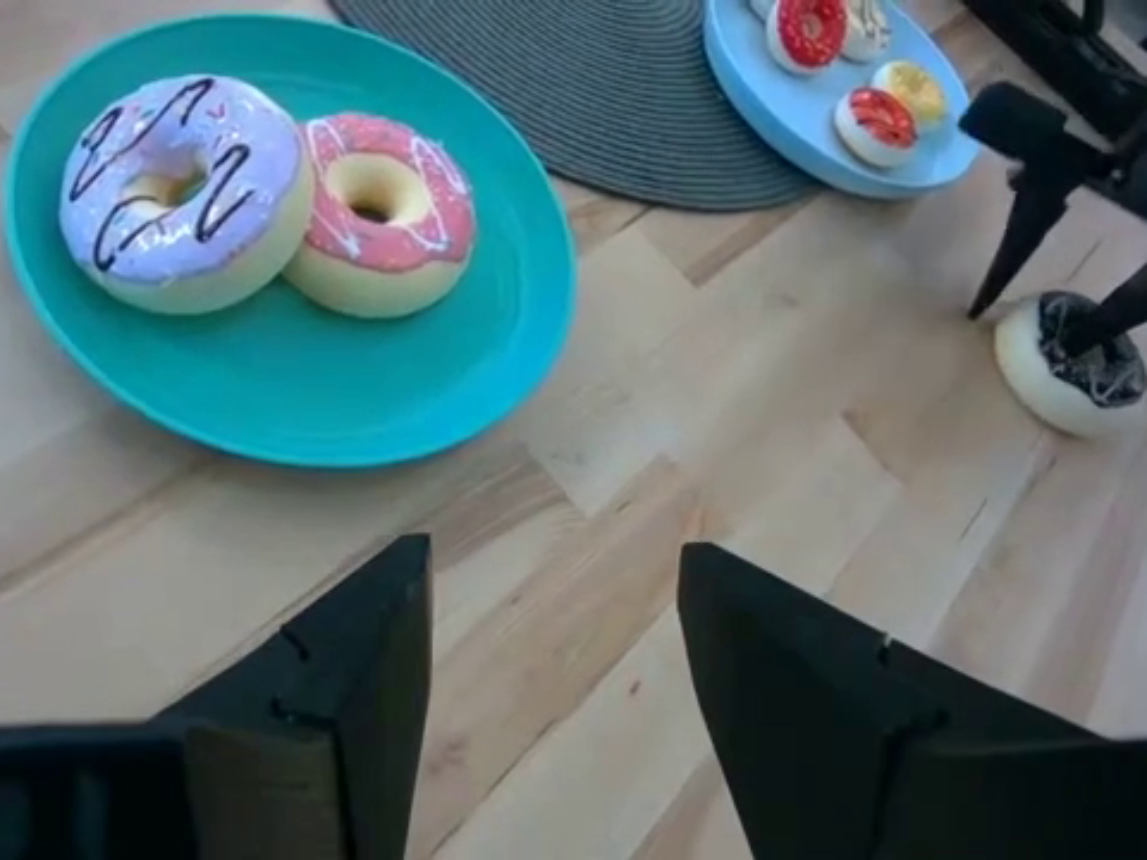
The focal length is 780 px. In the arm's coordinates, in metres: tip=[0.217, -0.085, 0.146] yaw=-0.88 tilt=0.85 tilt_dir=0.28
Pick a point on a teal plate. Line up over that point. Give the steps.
Teal plate: pixel (278, 385)
Where the gripper would land: (324, 686)
Offset right in the image ≈ -0.025 m
Offset up in the image ≈ 0.098 m
Image right, in the arm's axes = (cos(yaw), sin(yaw)) = (cos(-0.88), sin(-0.88)) = (0.637, -0.771)
Image up, in the arm's axes = (-sin(yaw), cos(yaw)) = (0.771, 0.637)
Move = offset right × image right + offset up × image up = -0.025 × (0.637, -0.771) + 0.098 × (0.771, 0.637) = (0.060, 0.082) m
New position = tip + move = (0.217, -0.085) + (0.060, 0.082) = (0.277, -0.003) m
Length of the move = √(0.060² + 0.082²) = 0.102 m
Lined up before the move (within 0.02 m)? 0.102 ≥ 0.02, so no
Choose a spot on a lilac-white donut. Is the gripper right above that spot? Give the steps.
Lilac-white donut: pixel (182, 187)
Where the gripper would land: (324, 686)
Offset right in the image ≈ -0.067 m
Offset up in the image ≈ 0.151 m
Image right, in the arm's axes = (cos(yaw), sin(yaw)) = (cos(-0.88), sin(-0.88)) = (0.637, -0.771)
Image up, in the arm's axes = (-sin(yaw), cos(yaw)) = (0.771, 0.637)
Move = offset right × image right + offset up × image up = -0.067 × (0.637, -0.771) + 0.151 × (0.771, 0.637) = (0.074, 0.148) m
New position = tip + move = (0.217, -0.085) + (0.074, 0.148) = (0.291, 0.063) m
Length of the move = √(0.074² + 0.148²) = 0.165 m
Lined up (within 0.02 m)? 0.165 ≥ 0.02, so no
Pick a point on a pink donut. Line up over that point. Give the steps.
Pink donut: pixel (383, 211)
Where the gripper would land: (324, 686)
Offset right in the image ≈ 0.004 m
Offset up in the image ≈ 0.173 m
Image right, in the arm's axes = (cos(yaw), sin(yaw)) = (cos(-0.88), sin(-0.88)) = (0.637, -0.771)
Image up, in the arm's axes = (-sin(yaw), cos(yaw)) = (0.771, 0.637)
Move = offset right × image right + offset up × image up = 0.004 × (0.637, -0.771) + 0.173 × (0.771, 0.637) = (0.136, 0.107) m
New position = tip + move = (0.217, -0.085) + (0.136, 0.107) = (0.353, 0.022) m
Length of the move = √(0.136² + 0.107²) = 0.173 m
Lined up before the move (within 0.02 m)? 0.173 ≥ 0.02, so no
